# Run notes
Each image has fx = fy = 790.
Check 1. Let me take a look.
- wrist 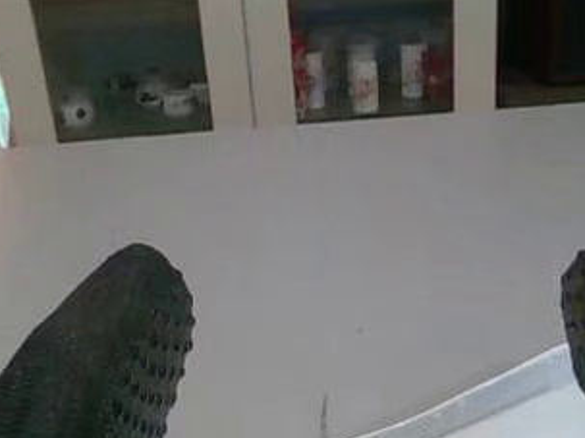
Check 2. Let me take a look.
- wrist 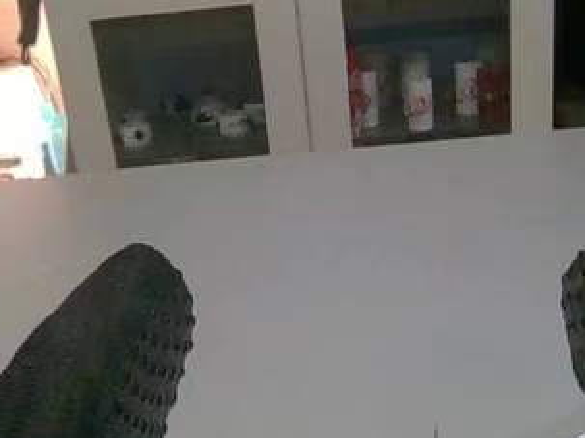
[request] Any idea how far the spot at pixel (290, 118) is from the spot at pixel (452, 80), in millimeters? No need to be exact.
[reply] 235 mm.
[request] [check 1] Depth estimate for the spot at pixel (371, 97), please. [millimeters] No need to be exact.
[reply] 1091 mm.
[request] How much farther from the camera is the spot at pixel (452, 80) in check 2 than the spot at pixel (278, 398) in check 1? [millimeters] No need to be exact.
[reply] 805 mm.
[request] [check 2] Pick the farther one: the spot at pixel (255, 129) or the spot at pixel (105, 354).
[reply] The spot at pixel (255, 129).
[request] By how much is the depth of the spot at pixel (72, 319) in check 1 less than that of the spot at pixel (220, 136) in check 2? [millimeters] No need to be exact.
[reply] 1035 mm.
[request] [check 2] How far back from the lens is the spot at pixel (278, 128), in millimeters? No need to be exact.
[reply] 1054 mm.
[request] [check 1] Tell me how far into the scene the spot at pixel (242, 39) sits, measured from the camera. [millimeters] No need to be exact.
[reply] 1016 mm.
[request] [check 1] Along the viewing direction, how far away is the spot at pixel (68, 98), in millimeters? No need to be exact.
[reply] 1055 mm.
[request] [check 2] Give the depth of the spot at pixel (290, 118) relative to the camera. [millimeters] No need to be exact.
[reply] 1051 mm.
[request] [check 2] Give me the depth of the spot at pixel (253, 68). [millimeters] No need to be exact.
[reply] 1042 mm.
